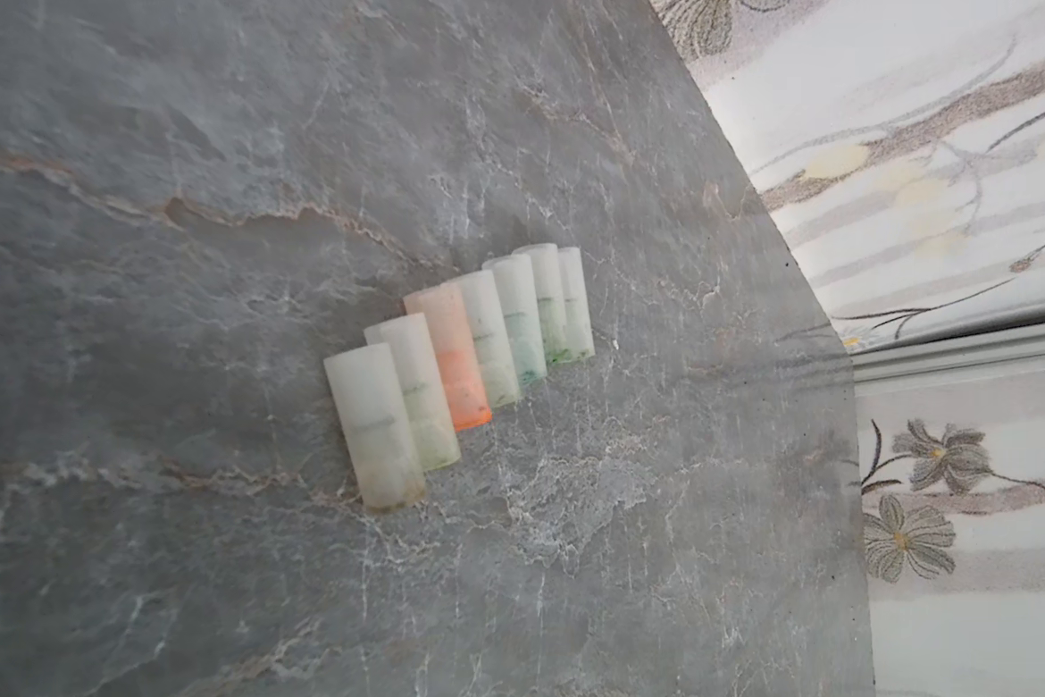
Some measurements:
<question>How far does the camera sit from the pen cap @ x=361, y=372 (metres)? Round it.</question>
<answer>Around 0.13 m.</answer>
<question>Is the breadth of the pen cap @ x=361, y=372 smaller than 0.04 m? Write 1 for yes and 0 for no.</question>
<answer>1</answer>
